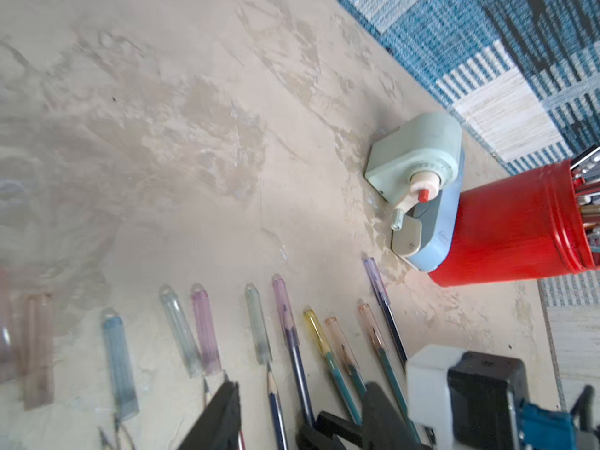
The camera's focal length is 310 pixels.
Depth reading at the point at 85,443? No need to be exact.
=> Approximately 15 centimeters.
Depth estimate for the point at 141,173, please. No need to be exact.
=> Approximately 19 centimeters.
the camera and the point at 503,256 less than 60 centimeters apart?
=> Yes.
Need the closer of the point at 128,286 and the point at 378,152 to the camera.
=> The point at 128,286.
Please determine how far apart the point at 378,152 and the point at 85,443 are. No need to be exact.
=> Approximately 31 centimeters.
